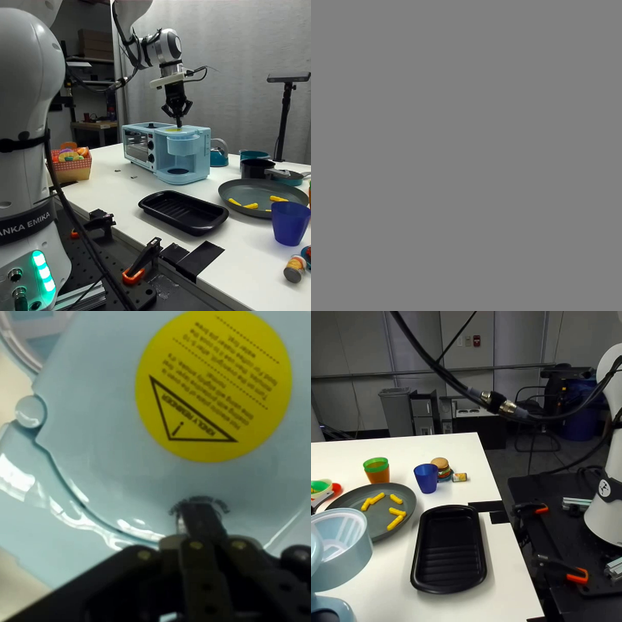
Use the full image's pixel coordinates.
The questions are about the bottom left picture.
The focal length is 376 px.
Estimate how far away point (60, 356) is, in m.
0.168
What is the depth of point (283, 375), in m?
0.155
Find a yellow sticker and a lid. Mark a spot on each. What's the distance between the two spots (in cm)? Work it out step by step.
Yellow sticker: pixel (214, 383), depth ≈ 16.0 cm
Lid: pixel (215, 476), depth ≈ 17.0 cm
Gap in the image plane ≈ 3.9 cm
Depth gap = 17.0 − 16.0 = 1.0 cm
Straight-line distance = √(gap in the image plane² + depth gap²) = √(3.9² + 1.0²) = 4.0 cm
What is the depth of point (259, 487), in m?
0.170
